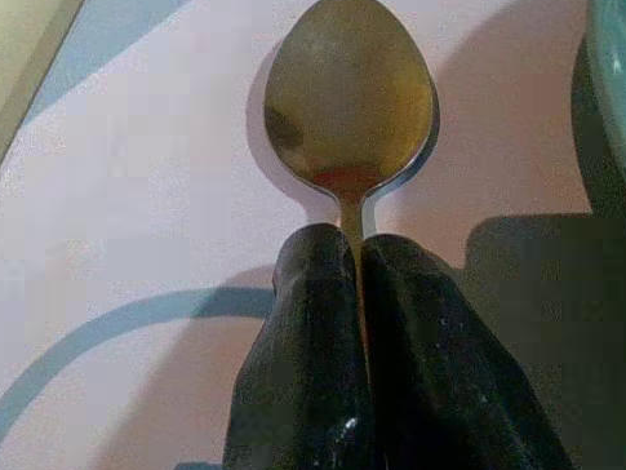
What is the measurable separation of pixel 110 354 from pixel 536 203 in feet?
0.322

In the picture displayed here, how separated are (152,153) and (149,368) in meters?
0.058

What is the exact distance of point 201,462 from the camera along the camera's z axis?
10.3 cm

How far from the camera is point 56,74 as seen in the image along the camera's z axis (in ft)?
0.538

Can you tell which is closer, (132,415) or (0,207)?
(132,415)

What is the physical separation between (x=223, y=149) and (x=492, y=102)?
67 mm

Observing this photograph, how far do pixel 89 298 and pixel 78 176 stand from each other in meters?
0.038

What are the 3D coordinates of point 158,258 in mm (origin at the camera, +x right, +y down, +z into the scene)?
(-37, 6, 125)

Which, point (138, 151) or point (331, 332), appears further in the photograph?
point (138, 151)

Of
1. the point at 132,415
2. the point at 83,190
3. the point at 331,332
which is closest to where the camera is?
the point at 331,332

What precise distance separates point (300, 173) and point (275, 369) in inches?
2.55

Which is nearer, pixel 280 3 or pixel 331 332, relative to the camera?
pixel 331 332

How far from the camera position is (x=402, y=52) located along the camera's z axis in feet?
0.405

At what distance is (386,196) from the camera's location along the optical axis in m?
0.118

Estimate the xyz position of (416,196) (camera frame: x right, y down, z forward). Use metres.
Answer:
(0.023, -0.008, 0.116)

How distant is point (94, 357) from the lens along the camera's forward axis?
0.117m

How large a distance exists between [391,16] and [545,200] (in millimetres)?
59

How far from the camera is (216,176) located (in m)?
0.131

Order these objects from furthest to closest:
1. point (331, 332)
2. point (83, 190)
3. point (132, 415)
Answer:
point (83, 190), point (132, 415), point (331, 332)

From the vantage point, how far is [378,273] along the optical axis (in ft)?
0.272

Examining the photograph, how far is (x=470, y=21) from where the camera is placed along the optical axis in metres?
0.138

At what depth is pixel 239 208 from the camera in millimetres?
125

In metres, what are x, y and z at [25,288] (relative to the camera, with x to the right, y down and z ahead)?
(-0.071, 0.013, 0.129)
